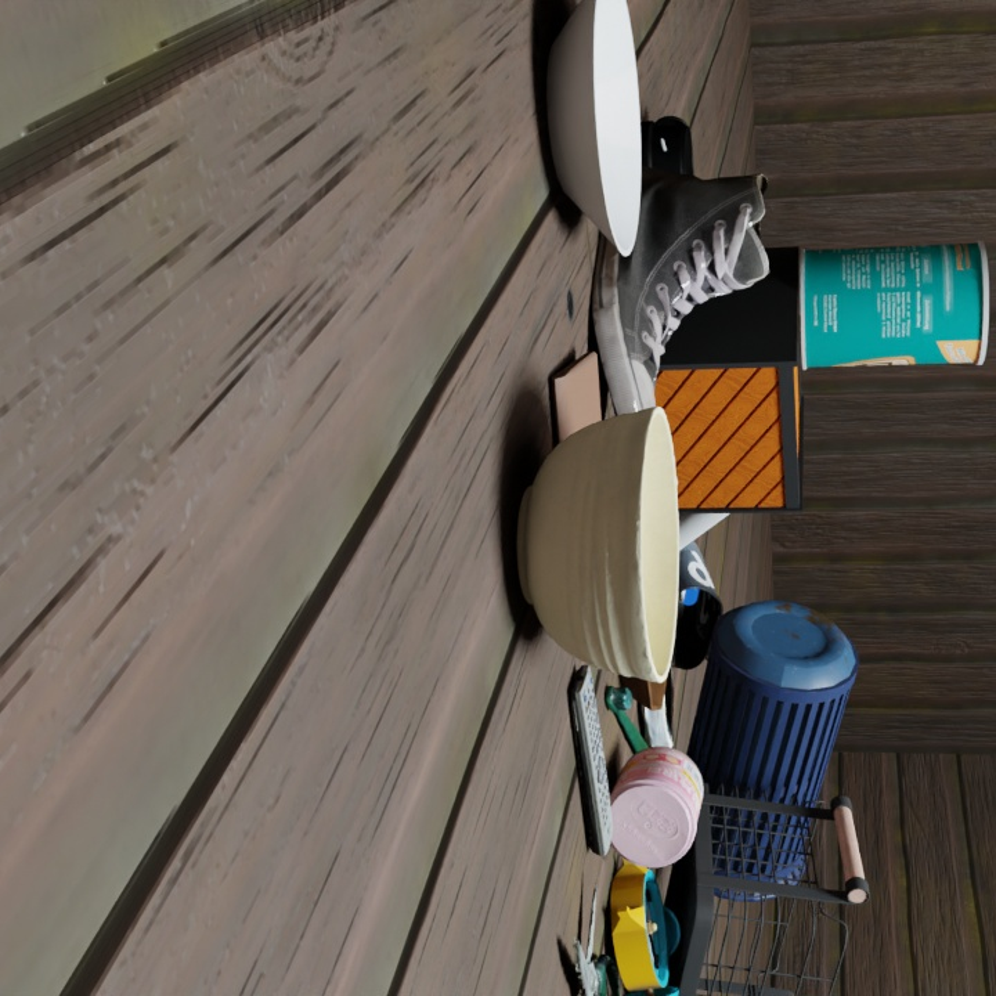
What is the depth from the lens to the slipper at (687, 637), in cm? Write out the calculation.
Opposite edges: (703, 554), (648, 745)
Actual size across the line of sight ≈ 18.4 cm
Size in the image = √((703 - 648)² + (745 - 554)²) = 199 px
Focal length ≈ 1270 px
Distance = focal length × actual size / size in the image = 1270 × 18.4 / 199 = 117.4 cm
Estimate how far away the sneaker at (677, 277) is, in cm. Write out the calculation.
Opposite edges: (651, 172), (651, 408)
Actual size across the line of sight ≈ 17.4 cm
Size in the image = 408 - 172 = 236 px
Distance = focal length × actual size / size in the image = 1270 × 17.4 / 236 = 93.6 cm
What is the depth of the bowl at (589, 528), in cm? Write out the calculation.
Opposite edges: (625, 413), (625, 678)
Actual size across the line of sight ≈ 14.5 cm
Size in the image = 678 - 413 = 265 px
Distance = focal length × actual size / size in the image = 1270 × 14.5 / 265 = 69.5 cm
